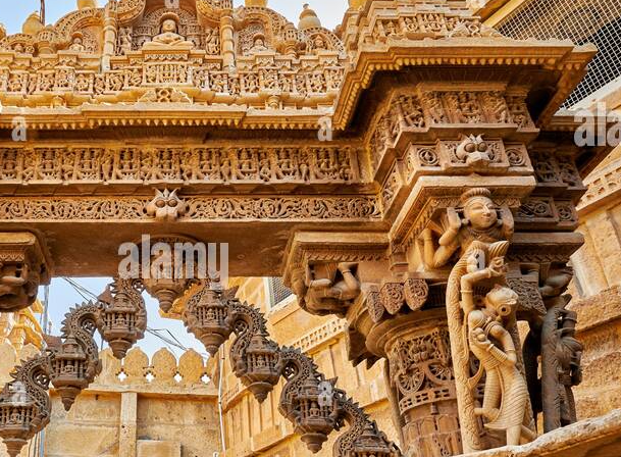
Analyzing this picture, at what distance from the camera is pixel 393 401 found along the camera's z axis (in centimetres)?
429

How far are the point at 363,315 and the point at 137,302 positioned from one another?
1.56 metres

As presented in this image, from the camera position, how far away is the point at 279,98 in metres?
5.19

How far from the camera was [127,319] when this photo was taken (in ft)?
12.6

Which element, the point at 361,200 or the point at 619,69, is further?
the point at 619,69

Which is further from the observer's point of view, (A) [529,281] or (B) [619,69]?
(B) [619,69]

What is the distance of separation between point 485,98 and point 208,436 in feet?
23.2

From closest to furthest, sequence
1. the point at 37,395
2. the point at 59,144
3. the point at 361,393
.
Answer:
the point at 37,395, the point at 59,144, the point at 361,393

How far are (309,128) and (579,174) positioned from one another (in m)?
1.88

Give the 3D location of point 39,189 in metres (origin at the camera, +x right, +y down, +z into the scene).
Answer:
(-1.93, -0.30, 4.07)

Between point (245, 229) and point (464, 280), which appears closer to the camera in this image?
point (464, 280)

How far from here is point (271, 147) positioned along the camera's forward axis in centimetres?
457

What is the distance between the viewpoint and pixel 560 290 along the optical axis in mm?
4152

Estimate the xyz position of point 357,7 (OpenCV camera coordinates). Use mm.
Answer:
(289, -1626, 4984)

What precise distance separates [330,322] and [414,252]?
11.7ft

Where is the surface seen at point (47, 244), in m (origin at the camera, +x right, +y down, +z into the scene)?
(-1.92, 0.10, 4.15)

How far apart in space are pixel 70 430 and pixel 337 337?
181 inches

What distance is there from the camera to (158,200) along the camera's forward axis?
413 centimetres

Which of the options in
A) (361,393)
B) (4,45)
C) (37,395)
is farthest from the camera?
(361,393)

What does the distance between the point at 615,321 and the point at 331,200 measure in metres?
2.75

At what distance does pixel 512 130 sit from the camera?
4257mm

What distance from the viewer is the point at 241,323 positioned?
13.1 ft

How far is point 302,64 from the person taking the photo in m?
5.53
